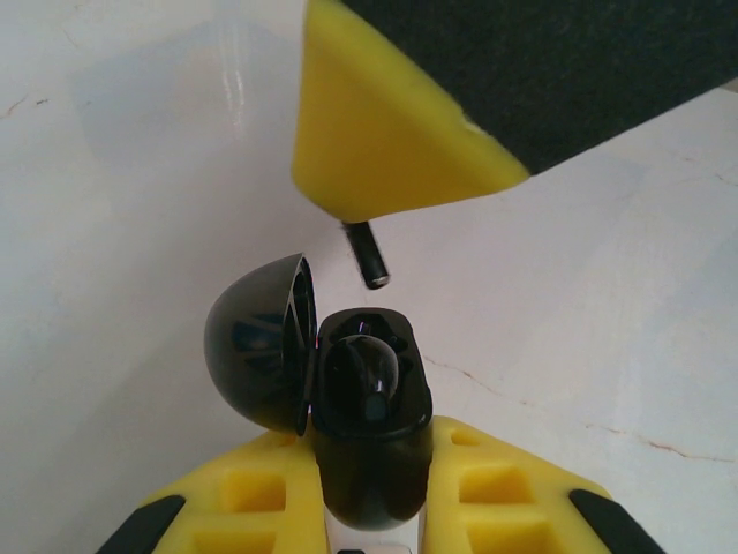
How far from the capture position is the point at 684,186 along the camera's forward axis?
30.1cm

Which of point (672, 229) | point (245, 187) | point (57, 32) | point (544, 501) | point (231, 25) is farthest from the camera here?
point (231, 25)

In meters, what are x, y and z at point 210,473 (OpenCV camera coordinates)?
(-0.024, 0.030, 0.068)

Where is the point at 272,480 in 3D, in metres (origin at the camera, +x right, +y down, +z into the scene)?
(-0.015, 0.031, 0.069)

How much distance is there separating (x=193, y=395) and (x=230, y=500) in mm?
96

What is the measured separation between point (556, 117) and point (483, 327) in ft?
0.502

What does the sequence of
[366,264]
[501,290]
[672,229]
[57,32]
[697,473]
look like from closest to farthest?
[366,264] < [697,473] < [501,290] < [672,229] < [57,32]

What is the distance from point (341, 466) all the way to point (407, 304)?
13.1 centimetres

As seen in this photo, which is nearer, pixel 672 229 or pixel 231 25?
pixel 672 229

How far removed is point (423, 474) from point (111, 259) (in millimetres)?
173

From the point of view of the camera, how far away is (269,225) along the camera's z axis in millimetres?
219

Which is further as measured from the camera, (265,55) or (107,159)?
(265,55)

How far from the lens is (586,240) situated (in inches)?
9.65

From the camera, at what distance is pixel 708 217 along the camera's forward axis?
0.914ft

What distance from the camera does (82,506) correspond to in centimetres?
12.9

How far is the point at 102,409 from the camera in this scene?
0.148 meters

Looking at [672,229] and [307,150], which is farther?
[672,229]

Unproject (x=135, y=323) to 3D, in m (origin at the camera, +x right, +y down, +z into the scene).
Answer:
(-0.089, 0.018, 0.172)

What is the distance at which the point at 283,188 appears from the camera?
0.786ft

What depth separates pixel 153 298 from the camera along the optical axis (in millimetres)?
181

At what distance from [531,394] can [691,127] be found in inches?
12.71

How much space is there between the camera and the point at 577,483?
0.064 meters

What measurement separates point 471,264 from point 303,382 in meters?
0.156
